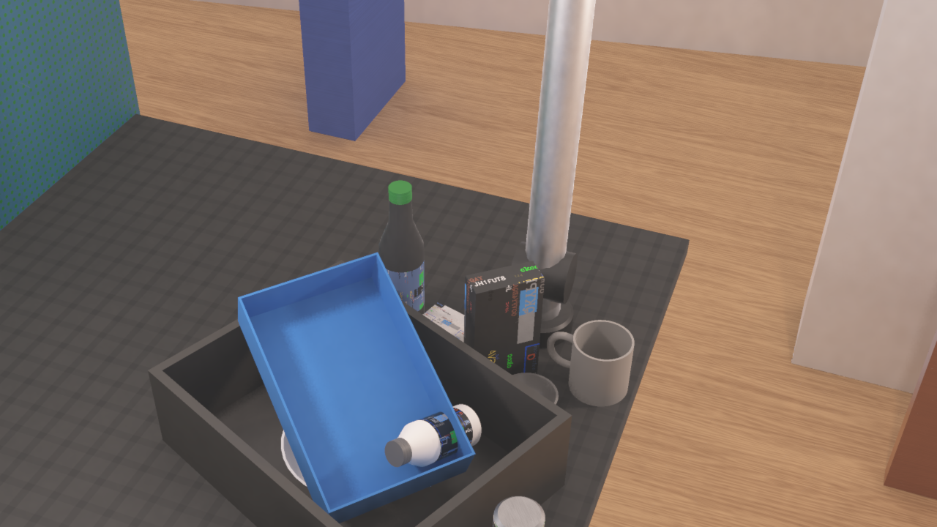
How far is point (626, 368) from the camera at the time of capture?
1466 millimetres

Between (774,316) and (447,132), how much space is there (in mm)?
1248

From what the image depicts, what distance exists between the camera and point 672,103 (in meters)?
3.91

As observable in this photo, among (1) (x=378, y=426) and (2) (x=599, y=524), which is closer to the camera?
(1) (x=378, y=426)

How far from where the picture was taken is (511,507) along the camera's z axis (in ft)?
3.89

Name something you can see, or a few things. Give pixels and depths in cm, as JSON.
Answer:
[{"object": "bottle", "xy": [403, 247], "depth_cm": 149.5}]

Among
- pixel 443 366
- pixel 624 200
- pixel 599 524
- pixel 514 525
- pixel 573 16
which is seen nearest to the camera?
pixel 514 525

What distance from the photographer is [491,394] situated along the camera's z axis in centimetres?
138.8

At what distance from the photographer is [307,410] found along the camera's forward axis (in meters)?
1.32

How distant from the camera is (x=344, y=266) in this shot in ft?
4.47

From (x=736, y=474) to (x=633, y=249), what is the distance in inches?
41.91

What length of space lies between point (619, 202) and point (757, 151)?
0.55 metres

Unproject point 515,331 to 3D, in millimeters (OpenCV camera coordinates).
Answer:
(60, 88, 1473)

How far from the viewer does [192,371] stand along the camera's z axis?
4.572 feet

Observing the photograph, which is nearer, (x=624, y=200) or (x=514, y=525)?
(x=514, y=525)

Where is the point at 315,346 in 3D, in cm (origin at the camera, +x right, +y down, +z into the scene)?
(-18.1, 9.9, 136.5)

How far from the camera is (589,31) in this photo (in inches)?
53.01

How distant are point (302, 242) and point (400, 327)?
421 mm
